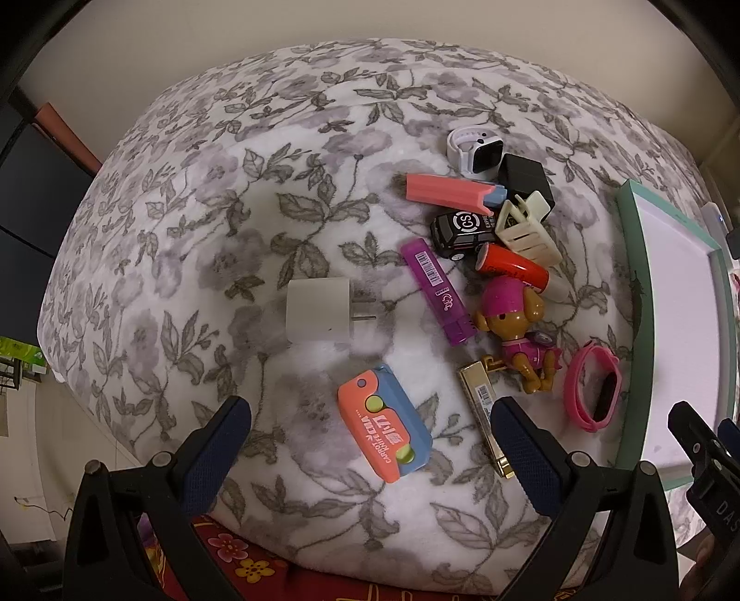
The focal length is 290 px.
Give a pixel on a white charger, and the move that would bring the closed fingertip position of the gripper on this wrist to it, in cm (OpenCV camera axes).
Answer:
[318,310], offset (-3.1, -3.9, 4.5)

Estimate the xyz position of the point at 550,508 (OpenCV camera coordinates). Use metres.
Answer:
(0.052, 0.055, 0.055)

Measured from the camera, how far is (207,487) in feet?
0.212

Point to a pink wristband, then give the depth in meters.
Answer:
[595, 386], 0.164 meters

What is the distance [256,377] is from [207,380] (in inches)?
1.90

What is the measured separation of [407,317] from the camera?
195 mm

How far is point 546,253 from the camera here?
16.8cm

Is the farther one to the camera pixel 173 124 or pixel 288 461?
pixel 173 124

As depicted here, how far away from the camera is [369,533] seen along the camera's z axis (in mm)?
158

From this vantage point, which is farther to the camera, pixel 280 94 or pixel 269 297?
pixel 280 94

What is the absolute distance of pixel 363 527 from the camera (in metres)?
0.160

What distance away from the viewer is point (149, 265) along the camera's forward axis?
0.240 meters

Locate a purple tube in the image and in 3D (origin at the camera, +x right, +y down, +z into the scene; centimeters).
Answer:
(437, 291), at (4.6, -1.7, 18.6)

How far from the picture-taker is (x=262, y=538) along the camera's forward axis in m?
0.162

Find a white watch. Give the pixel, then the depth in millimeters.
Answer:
(474, 150), 193 millimeters

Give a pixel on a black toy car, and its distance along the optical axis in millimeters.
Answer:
(463,231), 179 millimeters

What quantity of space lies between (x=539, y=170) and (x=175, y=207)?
0.375m

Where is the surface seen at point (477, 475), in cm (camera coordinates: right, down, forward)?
(7.4, 10.8, 16.2)

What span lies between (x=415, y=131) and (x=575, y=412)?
0.284 meters

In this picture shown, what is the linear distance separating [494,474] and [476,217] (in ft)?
0.587

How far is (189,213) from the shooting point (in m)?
0.247

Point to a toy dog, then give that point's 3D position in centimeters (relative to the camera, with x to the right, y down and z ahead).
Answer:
(516,328), at (9.1, 0.7, 15.8)

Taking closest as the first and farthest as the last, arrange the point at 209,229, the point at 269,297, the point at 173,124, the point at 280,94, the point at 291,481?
the point at 291,481 → the point at 269,297 → the point at 209,229 → the point at 280,94 → the point at 173,124
